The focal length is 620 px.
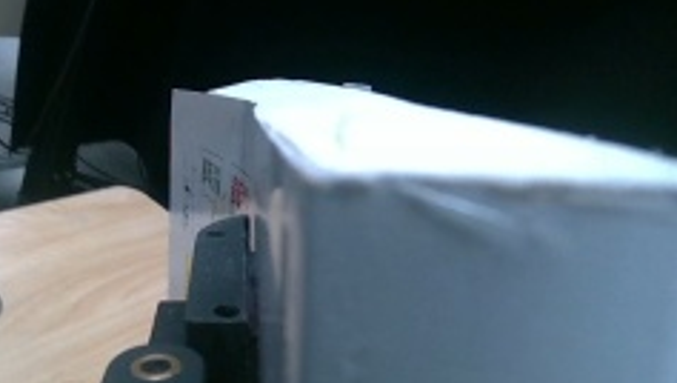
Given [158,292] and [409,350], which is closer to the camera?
[409,350]

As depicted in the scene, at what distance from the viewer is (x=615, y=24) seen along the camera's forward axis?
104.0cm

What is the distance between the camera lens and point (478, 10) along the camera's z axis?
1.155 metres

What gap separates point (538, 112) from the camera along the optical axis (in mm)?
1130

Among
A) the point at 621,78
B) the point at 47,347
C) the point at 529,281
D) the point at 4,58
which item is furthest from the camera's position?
the point at 4,58

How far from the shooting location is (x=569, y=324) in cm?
5.4

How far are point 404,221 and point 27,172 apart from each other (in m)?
1.636

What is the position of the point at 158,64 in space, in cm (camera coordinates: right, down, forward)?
(-47.4, -33.6, 160.0)

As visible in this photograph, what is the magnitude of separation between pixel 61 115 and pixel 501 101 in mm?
979

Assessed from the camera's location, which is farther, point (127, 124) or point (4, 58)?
point (4, 58)

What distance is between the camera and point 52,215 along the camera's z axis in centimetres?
51.6

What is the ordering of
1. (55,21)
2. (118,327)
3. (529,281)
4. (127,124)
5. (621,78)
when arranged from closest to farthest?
1. (529,281)
2. (118,327)
3. (621,78)
4. (55,21)
5. (127,124)

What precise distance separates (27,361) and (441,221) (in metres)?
0.393

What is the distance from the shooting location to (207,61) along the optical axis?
60.64 inches

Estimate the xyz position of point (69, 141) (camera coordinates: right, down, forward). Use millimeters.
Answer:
(-675, -129, 1484)

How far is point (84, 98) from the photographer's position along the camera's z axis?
1464 millimetres

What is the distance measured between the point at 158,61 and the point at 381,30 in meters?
0.641

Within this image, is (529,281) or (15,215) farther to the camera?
(15,215)

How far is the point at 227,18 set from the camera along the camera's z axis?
1490mm

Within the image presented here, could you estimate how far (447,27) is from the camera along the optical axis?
119.5cm

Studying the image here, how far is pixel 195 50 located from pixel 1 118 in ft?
2.370

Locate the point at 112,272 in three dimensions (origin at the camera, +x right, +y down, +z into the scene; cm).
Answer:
(-18.7, 6.7, 48.9)

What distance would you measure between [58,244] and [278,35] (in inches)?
39.89
